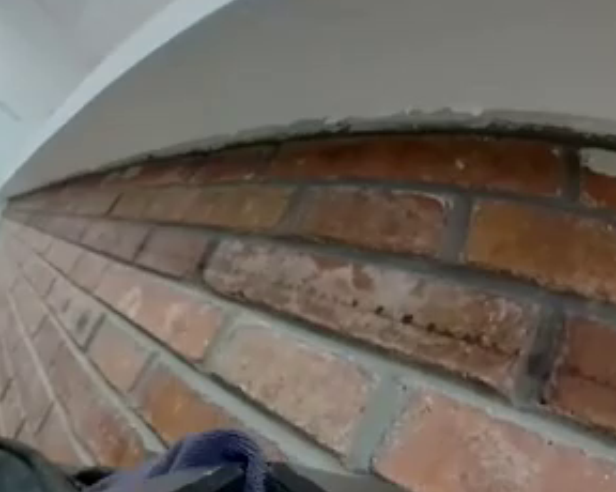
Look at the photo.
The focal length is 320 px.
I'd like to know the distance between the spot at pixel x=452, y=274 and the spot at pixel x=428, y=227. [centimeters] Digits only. 3.5
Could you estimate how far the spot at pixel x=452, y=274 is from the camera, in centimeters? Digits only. 16.9
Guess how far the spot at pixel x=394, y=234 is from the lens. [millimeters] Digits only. 201
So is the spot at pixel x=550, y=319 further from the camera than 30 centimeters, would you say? Nope.
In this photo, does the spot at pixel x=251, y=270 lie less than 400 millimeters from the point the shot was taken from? Yep.
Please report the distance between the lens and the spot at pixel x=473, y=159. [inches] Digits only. 8.2
